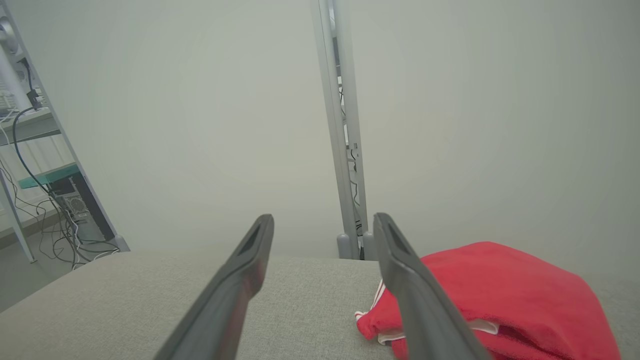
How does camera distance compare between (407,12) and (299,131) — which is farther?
(299,131)

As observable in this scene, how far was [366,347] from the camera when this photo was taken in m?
0.257

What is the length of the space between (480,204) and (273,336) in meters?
0.563

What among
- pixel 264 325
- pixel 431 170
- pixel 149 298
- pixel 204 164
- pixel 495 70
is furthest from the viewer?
pixel 204 164

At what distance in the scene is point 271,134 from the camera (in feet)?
2.173

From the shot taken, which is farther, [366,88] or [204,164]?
[204,164]

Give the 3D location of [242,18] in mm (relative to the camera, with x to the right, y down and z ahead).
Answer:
(-177, -369, 560)

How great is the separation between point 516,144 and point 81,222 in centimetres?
164.5

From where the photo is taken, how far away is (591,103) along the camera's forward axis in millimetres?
453

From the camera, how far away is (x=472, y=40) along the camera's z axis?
18.58 inches

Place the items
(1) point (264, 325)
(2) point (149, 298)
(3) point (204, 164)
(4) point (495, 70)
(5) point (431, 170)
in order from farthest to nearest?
(3) point (204, 164), (5) point (431, 170), (4) point (495, 70), (2) point (149, 298), (1) point (264, 325)

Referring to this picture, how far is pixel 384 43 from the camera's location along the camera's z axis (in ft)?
1.696

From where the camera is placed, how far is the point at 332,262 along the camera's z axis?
0.410m

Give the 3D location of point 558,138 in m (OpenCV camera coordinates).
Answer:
(0.496, -0.084, 0.495)

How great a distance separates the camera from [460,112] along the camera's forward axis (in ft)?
1.738

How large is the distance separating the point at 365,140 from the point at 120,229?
0.981 meters

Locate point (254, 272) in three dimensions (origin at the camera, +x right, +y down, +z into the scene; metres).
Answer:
(-0.023, 0.033, 0.085)

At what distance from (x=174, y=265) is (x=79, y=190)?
97.8 cm

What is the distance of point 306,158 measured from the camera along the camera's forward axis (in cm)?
66.6

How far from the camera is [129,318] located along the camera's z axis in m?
0.346

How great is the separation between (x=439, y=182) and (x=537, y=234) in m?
0.272

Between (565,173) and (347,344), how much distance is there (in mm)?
597

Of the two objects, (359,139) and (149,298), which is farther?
(359,139)
